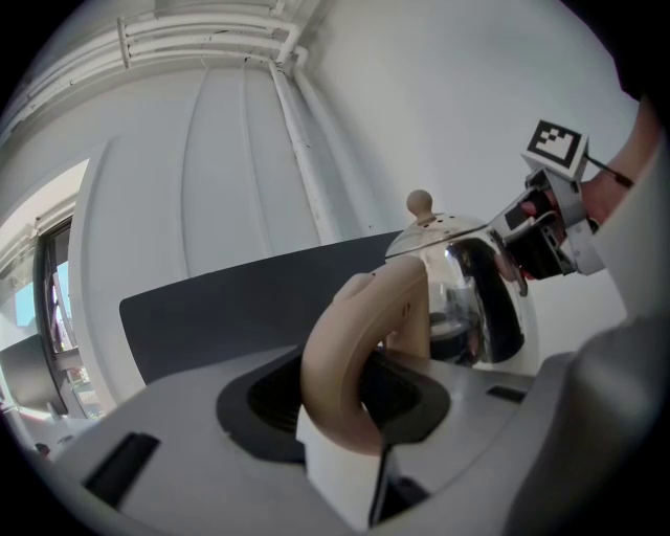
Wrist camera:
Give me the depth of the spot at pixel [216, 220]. 18.6 in
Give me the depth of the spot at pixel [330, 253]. 13.0 in
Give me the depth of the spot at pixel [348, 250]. 13.8 in
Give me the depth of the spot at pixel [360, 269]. 14.1 in
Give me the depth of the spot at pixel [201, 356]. 7.9 in
